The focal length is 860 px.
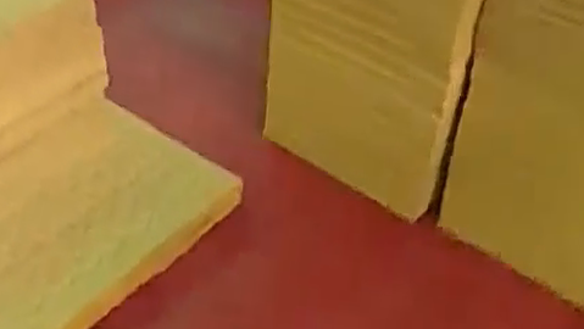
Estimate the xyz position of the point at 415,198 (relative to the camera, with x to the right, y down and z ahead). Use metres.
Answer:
(0.069, 0.019, 0.484)

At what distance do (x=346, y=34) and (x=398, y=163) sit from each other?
0.253 ft

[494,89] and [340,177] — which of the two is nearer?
[494,89]

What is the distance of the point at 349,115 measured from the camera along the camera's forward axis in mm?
480

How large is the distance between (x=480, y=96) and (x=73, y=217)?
221 mm

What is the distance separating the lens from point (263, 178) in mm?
510

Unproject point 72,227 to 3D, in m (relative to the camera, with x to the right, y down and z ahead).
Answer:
(-0.117, 0.033, 0.454)

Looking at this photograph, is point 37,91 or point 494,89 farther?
point 37,91

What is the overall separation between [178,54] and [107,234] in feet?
0.732

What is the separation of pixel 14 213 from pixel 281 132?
159 mm

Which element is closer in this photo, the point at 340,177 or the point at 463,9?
the point at 463,9

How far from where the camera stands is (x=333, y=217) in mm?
482

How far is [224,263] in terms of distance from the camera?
0.466 metres

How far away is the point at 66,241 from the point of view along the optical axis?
0.448 m

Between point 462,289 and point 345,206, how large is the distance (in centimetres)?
8.7

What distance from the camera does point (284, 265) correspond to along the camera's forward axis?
1.513 feet

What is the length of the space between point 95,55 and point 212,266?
144 mm

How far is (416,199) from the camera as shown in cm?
48.4

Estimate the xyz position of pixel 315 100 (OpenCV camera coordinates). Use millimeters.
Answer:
(13, -36, 487)

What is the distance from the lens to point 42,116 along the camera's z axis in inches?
19.36

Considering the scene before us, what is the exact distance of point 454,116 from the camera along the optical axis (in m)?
0.442
